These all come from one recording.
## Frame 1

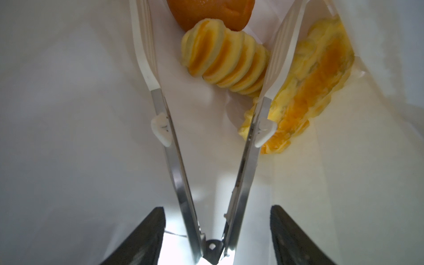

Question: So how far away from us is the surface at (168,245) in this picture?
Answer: 167 mm.

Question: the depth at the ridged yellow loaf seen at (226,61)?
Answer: 152 mm.

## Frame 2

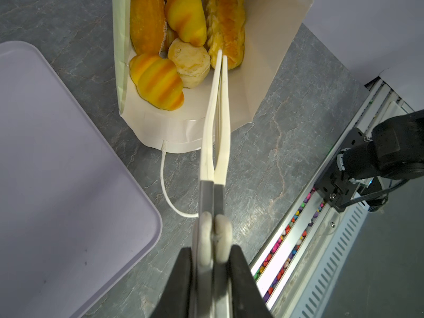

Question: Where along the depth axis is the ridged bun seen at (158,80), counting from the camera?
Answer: 252 mm.

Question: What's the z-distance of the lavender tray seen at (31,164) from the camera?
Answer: 246 mm.

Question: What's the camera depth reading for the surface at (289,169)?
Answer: 359 mm.

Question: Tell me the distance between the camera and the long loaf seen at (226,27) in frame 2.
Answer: 296 mm.

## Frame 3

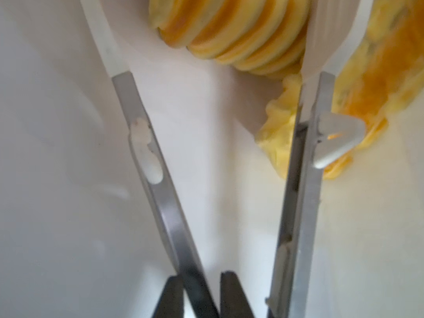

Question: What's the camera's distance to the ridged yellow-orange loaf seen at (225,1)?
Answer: 125 mm.

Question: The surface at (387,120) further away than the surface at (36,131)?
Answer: Yep.

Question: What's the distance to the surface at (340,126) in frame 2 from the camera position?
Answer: 429 mm.

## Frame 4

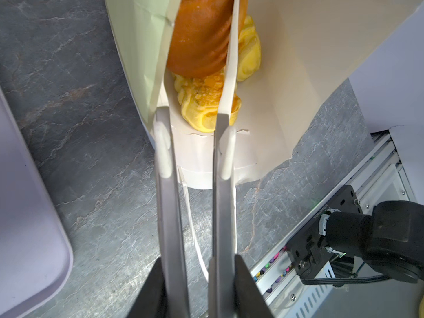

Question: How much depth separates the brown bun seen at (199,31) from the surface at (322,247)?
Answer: 212 mm.

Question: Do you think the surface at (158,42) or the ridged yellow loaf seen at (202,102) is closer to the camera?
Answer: The surface at (158,42).

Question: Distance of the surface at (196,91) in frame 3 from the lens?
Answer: 162 mm.

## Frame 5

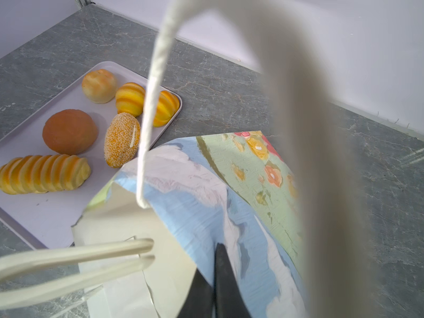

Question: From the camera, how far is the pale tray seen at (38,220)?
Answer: 322 mm.

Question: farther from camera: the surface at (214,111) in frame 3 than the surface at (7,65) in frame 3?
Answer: Yep.

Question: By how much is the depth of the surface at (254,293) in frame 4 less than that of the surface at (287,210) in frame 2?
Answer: 262 mm.

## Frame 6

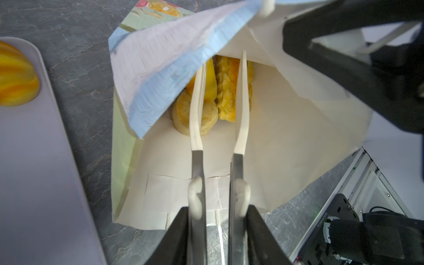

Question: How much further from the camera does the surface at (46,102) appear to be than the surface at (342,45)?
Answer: 149 mm.

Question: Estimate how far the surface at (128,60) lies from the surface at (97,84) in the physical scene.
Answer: 234 mm.

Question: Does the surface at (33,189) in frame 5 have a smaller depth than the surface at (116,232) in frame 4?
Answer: Nope.

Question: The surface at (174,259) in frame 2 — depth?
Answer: 264 mm.

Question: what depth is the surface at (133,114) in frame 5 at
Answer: 406 mm.

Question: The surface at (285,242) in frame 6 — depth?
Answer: 278 mm.

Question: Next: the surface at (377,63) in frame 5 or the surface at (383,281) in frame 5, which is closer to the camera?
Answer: The surface at (383,281) in frame 5.

